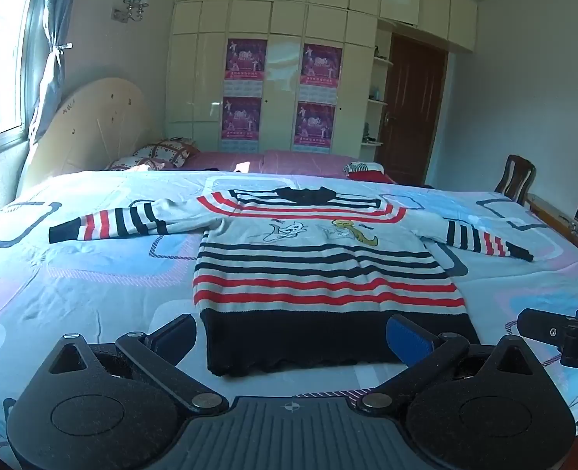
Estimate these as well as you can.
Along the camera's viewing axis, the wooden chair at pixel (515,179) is 2085 mm out.
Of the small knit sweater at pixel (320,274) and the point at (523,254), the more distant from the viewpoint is the point at (523,254).
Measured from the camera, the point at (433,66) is 2964 mm away.
